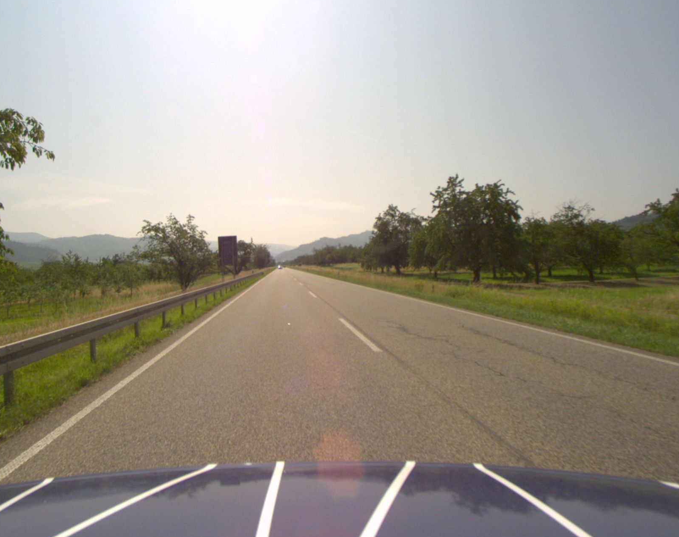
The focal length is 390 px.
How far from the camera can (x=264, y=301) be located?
1746 centimetres

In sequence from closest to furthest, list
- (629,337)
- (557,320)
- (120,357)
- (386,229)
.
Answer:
(120,357), (629,337), (557,320), (386,229)

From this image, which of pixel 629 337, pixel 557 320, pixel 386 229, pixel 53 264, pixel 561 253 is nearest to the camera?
pixel 629 337

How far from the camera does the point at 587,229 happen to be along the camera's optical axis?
52.7 meters

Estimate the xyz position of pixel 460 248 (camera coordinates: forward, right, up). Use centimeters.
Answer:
(4197, 1196, 209)

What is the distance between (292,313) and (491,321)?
19.7 ft

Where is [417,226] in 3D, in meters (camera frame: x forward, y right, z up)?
(65.49, 12.04, 6.75)

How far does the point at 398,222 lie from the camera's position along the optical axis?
67.1 metres

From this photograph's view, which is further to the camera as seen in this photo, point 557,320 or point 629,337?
point 557,320

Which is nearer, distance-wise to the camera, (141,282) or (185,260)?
(185,260)

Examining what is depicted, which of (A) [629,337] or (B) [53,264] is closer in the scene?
(A) [629,337]

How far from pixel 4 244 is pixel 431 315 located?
36.3 ft

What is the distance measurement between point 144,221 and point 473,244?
3091 centimetres

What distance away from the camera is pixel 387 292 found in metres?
22.0

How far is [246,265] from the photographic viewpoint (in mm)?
64893

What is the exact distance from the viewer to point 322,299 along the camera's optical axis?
18.3 meters

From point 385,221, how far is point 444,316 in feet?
181

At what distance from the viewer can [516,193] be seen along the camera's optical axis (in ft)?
145

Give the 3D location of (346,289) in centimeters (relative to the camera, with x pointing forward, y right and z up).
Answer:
(2495, 27, -135)

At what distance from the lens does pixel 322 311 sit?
1357cm

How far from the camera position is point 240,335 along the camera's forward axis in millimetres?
9165

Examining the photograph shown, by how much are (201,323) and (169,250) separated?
769 inches

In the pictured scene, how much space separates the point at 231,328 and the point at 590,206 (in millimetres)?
52547
